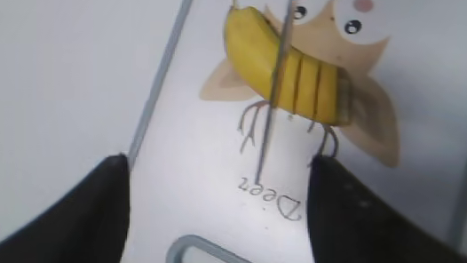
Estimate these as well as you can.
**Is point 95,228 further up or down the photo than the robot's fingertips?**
Down

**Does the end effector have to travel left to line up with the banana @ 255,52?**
Nope

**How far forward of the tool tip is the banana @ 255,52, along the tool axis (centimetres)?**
16.1

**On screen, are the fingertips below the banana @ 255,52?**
Yep

